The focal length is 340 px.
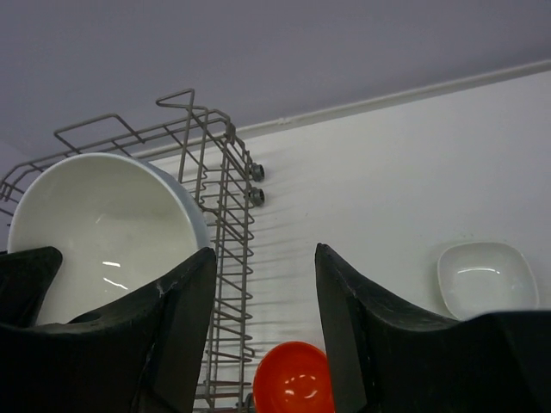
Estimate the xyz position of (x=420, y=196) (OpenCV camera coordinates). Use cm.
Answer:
(22.3, -1.9, 52.7)

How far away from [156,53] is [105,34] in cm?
7.6

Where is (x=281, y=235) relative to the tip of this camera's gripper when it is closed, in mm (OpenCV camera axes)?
(13, 25, 426)

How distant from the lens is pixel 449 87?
1.955 ft

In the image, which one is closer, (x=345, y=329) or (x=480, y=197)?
(x=345, y=329)

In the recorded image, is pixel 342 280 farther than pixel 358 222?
No

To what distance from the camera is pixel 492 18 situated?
0.495m

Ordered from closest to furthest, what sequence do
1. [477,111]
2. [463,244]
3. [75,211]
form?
[75,211] < [463,244] < [477,111]

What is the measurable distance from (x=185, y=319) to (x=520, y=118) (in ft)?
2.039

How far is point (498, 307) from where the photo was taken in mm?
425

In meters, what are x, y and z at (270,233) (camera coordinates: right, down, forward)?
(-0.011, 0.042, 0.584)

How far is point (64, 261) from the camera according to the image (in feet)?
0.709

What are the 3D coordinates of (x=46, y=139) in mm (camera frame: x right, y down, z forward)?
(-507, -152, 739)

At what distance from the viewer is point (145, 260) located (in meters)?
0.229

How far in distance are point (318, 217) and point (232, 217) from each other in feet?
0.500

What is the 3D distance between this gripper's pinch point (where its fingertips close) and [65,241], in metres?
0.148

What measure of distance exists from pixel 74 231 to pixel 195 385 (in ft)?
0.528

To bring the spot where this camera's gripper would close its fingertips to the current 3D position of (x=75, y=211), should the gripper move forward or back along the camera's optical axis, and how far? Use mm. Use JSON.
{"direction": "forward", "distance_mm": 67}

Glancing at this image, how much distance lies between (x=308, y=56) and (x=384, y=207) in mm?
275

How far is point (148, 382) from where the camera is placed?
71 mm

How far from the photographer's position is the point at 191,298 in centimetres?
10.3

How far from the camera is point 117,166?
0.194 metres

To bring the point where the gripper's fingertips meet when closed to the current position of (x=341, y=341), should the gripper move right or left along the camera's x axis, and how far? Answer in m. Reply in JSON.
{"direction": "right", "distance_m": 0.022}

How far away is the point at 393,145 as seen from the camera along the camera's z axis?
1.911ft

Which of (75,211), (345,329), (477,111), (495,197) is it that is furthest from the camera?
(477,111)

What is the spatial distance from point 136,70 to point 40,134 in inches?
12.53

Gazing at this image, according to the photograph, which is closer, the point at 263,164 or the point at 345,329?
the point at 345,329
